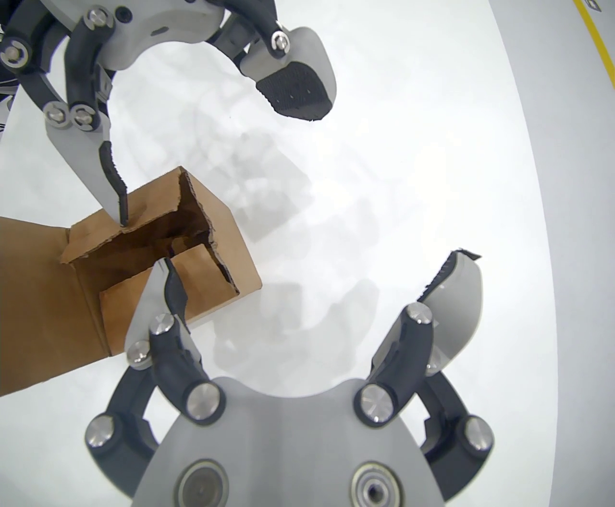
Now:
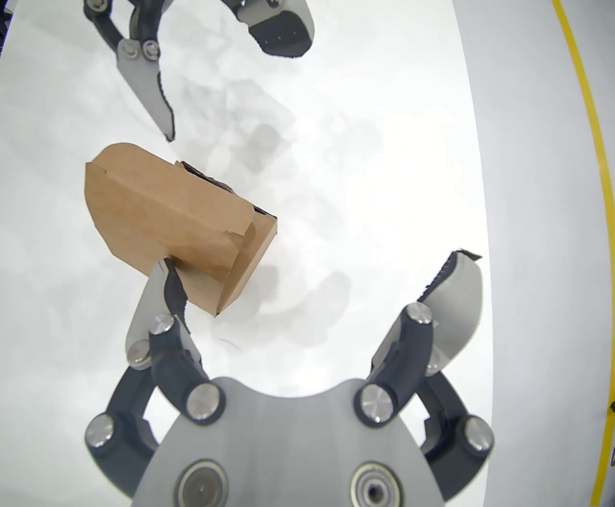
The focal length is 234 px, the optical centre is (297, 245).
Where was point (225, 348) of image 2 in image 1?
hidden
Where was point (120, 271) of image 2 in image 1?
hidden
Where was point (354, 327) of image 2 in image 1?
hidden
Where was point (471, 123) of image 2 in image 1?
[526, 153]
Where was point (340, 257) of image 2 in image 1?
[365, 312]
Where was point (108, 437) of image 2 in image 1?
on the gripper
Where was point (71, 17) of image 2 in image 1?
hidden
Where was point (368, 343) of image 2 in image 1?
hidden
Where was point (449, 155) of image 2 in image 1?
[502, 190]
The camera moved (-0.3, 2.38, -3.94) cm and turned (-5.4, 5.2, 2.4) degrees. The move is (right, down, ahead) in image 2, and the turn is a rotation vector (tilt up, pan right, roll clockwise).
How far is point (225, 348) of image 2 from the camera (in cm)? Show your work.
In image 1: hidden, so can't triangulate
Depth by eye ≈ 23.6 cm
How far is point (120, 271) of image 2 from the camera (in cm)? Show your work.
In image 1: hidden, so can't triangulate
Depth by eye ≈ 23.4 cm
